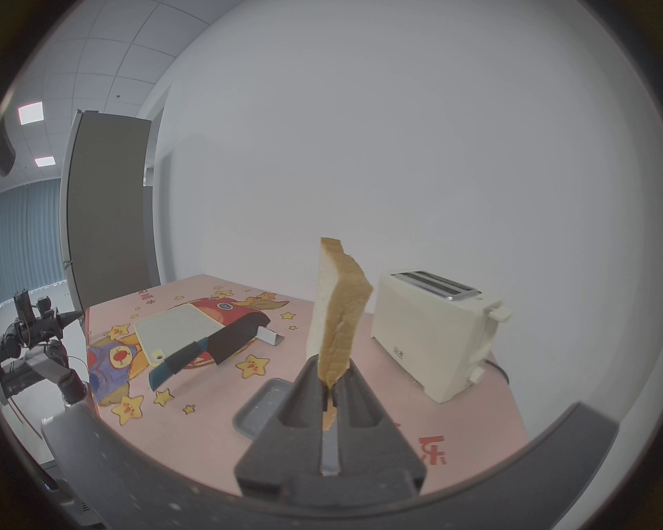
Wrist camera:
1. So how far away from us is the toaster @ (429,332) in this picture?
approx. 23.5cm
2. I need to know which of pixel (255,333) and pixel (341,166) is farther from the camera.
pixel (341,166)
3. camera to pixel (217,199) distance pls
approx. 66.9cm
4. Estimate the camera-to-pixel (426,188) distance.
approx. 38.6cm
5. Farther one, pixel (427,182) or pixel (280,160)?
pixel (280,160)
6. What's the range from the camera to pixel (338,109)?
approx. 41.6cm
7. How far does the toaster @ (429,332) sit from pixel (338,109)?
approx. 58.8cm
